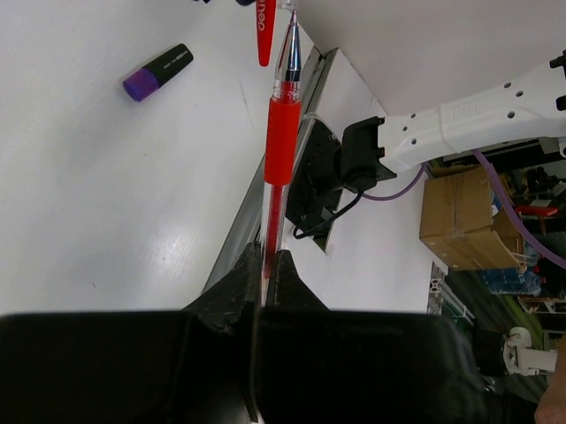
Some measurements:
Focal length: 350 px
The purple marker at pixel <152, 77> is roughly 2.6 cm across.
Between the red pen at pixel <286, 99> and the purple marker at pixel <152, 77>, the one closer to the camera is the red pen.
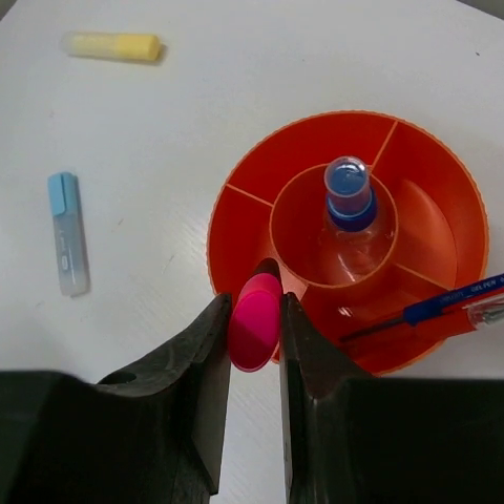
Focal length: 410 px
The blue-capped translucent plastic pen at pixel <63, 184> is roughly 2.4 cm across.
Between the blue-capped translucent plastic pen at pixel <63, 184> and the blue-capped bottle at pixel <359, 233>, the one closer to the camera is the blue-capped bottle.
